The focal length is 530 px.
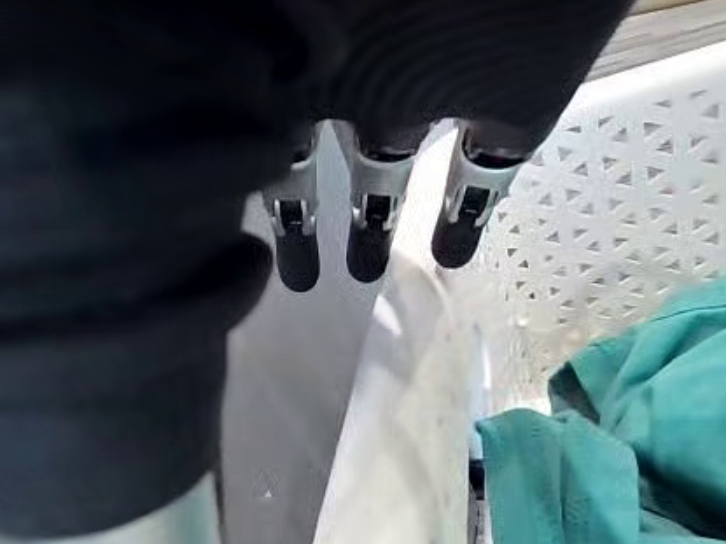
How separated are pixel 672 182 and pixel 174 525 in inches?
7.44

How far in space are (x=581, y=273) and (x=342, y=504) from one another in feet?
0.492

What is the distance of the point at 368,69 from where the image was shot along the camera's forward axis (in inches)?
2.52

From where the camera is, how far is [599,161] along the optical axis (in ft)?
0.606

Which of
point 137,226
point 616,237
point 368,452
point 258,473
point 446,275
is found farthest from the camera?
point 258,473

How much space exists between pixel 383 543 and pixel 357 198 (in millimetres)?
77

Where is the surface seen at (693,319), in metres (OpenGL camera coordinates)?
(0.106, -0.015, -0.165)

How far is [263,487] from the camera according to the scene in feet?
0.860

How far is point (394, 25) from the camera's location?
0.059m

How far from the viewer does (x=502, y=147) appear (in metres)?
0.092

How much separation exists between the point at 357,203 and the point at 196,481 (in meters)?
0.084

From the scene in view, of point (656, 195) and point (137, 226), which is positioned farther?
point (656, 195)

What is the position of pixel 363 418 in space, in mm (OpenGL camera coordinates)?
(0, -32, -111)

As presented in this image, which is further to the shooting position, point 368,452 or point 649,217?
point 649,217

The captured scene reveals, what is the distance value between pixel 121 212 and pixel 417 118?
4.2cm

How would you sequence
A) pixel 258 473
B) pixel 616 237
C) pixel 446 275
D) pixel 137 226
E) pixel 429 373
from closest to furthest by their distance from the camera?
pixel 137 226 < pixel 429 373 < pixel 446 275 < pixel 616 237 < pixel 258 473

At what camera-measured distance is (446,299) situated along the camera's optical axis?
158mm

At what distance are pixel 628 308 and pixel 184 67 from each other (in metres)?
0.203

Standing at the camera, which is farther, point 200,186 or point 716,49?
point 716,49

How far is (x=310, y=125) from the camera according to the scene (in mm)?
68

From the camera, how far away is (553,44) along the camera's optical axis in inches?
2.53

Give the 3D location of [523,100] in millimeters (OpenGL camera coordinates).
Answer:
(22, 23, -72)

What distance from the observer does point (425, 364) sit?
0.430ft
